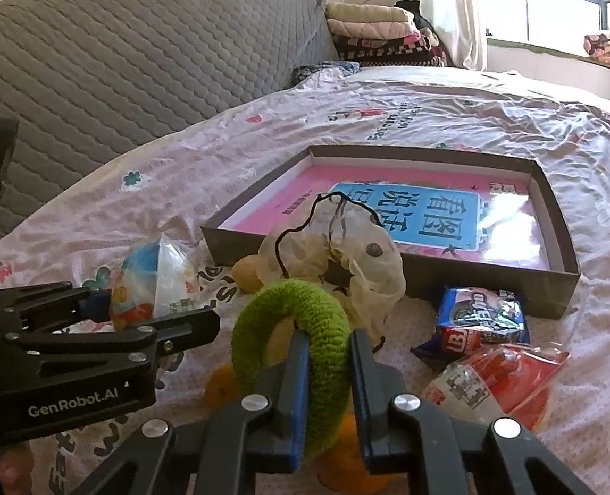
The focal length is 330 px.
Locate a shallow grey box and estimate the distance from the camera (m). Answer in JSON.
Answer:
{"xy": [556, 216], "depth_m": 0.216}

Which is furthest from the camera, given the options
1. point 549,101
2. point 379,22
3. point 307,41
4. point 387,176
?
point 379,22

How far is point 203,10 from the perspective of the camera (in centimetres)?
85.2

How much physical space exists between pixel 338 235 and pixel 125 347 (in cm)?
13.0

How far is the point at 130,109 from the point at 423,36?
65.02 inches

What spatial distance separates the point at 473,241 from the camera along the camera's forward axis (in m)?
0.24

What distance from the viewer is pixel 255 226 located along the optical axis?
32.4 centimetres

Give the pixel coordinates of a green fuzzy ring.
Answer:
(328, 353)

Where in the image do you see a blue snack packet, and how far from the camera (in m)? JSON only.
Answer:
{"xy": [482, 315], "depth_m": 0.156}

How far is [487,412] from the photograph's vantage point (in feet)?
0.30

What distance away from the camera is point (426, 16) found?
1938mm

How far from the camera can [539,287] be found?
16.4 centimetres

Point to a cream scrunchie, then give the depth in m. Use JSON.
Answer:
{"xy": [362, 266], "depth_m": 0.173}

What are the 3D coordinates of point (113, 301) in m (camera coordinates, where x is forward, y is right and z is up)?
(0.147, -0.100, -0.027)

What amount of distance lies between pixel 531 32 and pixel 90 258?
3.67 m

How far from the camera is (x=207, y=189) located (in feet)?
1.38

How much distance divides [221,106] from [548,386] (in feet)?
3.61

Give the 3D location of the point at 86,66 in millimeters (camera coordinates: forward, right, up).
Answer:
(569, -540, 439)

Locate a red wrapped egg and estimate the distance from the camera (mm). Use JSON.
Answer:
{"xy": [500, 381], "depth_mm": 95}

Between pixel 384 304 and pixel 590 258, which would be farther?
pixel 590 258

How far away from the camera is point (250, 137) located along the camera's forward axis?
0.58m

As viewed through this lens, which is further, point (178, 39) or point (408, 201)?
point (178, 39)
